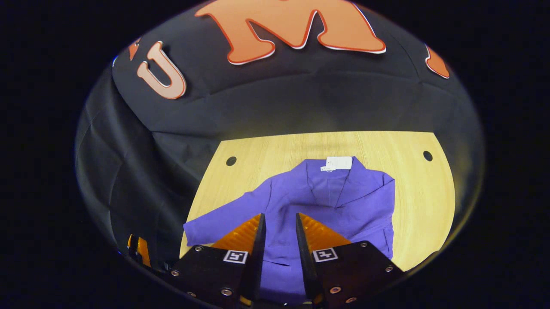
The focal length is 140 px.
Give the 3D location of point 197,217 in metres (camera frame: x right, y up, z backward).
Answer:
(-0.319, -0.271, -0.446)

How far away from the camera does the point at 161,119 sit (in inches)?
18.69

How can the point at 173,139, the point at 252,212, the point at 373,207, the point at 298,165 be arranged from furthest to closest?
the point at 173,139 → the point at 298,165 → the point at 252,212 → the point at 373,207

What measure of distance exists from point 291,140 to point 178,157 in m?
0.68

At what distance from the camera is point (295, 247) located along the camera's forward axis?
0.29m

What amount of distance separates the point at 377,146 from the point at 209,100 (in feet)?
2.10

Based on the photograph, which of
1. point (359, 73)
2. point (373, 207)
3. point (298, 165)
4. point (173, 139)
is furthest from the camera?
point (173, 139)

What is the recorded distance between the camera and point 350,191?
14.05 inches

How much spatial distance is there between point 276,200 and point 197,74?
49.7 cm

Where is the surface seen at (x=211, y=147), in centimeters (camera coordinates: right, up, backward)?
(-37.6, 7.0, -74.9)

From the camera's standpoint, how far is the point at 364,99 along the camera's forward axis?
0.31m

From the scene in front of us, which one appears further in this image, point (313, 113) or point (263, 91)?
point (313, 113)

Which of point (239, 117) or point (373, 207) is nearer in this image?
point (373, 207)

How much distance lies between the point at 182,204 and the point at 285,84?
107.6cm

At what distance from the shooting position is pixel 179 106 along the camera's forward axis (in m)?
0.41

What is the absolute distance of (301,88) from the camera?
324 mm

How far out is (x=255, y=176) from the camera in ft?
1.65

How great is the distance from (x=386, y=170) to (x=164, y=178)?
110.5 centimetres

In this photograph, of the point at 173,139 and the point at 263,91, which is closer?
the point at 263,91

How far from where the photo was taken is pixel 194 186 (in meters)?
0.83

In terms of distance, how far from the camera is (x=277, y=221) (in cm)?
36.2

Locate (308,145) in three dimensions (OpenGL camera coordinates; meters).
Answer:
(0.125, 0.056, -0.523)

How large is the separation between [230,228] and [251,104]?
466mm
